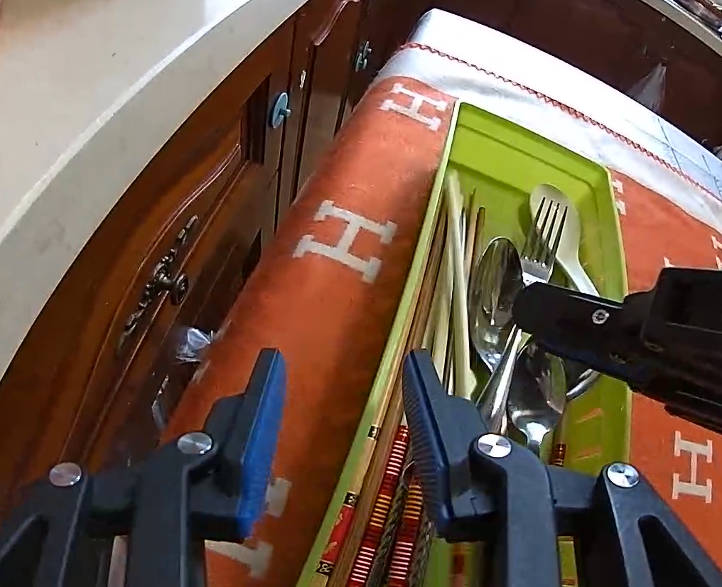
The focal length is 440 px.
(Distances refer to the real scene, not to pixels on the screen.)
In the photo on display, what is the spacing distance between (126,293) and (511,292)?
20.7 cm

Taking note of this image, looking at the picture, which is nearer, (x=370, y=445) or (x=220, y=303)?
(x=370, y=445)

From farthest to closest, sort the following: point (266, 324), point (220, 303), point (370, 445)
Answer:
point (220, 303) → point (266, 324) → point (370, 445)

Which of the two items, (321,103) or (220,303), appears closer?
(220,303)

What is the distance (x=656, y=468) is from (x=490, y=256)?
6.51 inches

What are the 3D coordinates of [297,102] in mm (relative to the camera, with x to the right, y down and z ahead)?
(-67, -203, 432)

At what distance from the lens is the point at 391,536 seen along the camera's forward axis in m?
0.155

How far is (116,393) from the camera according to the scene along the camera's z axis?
24.3 centimetres

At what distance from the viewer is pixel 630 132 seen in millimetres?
395

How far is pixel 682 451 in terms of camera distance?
0.207m

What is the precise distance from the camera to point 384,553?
0.151m

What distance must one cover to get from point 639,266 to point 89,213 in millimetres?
338

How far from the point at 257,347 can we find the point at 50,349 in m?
0.097

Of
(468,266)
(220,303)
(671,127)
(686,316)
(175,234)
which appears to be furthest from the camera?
(671,127)

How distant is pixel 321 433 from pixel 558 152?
8.84 inches

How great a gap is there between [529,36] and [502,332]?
1.064 m

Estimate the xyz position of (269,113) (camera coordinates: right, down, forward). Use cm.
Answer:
(-8.1, -15.9, 36.0)

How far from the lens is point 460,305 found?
8.00 inches

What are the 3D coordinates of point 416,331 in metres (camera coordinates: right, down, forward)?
(0.026, 0.018, 0.204)

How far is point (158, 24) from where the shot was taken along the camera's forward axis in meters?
0.153

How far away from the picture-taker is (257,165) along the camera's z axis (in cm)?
39.5

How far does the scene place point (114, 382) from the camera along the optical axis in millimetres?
236
